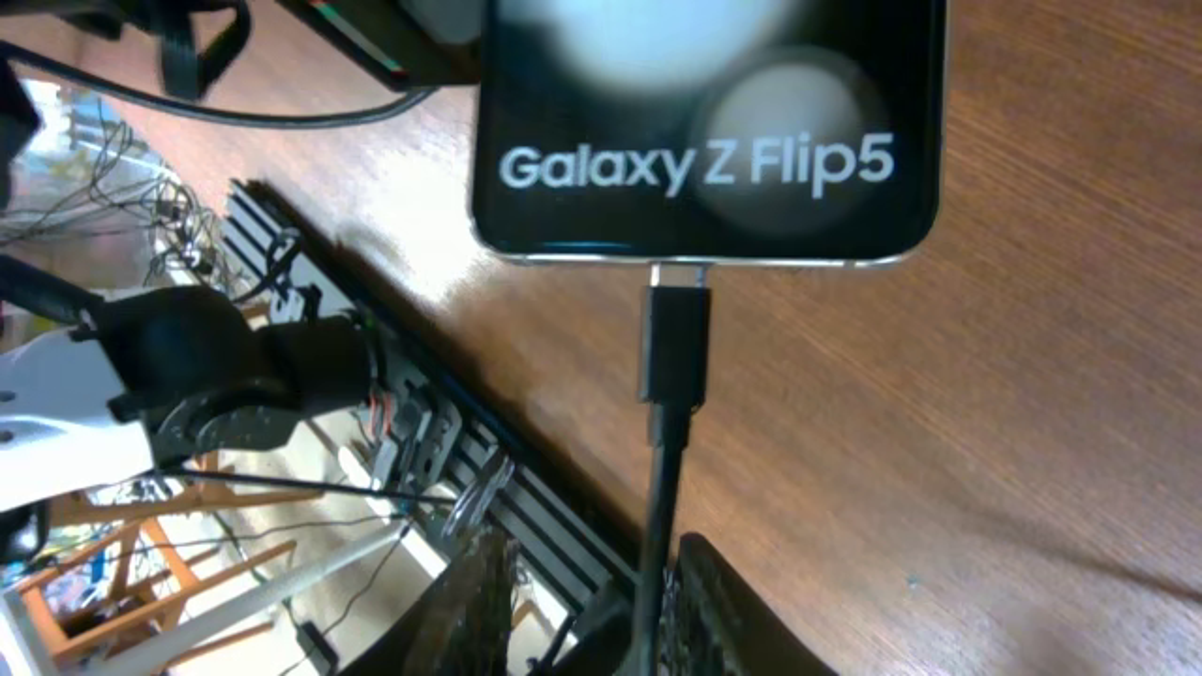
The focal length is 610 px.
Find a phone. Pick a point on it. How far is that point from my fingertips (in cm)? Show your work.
Where the fingertips would meet: pixel (594, 560), depth ≈ 9.5 cm
Phone: pixel (710, 130), depth ≈ 9.0 cm
Forward = object depth − fingertip depth = 9.0 − 9.5 = -0.5 cm
Right of the fingertips ≈ 1.7 cm
Down from the fingertips ≈ -6.5 cm
Straight-line distance = √(forward² + right² + down²) = √((-0.5)² + 1.7² + (-6.5)²) = 6.7 cm
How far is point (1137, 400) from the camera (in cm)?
21.8
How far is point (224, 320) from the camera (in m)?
0.32
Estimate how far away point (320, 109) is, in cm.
44.1
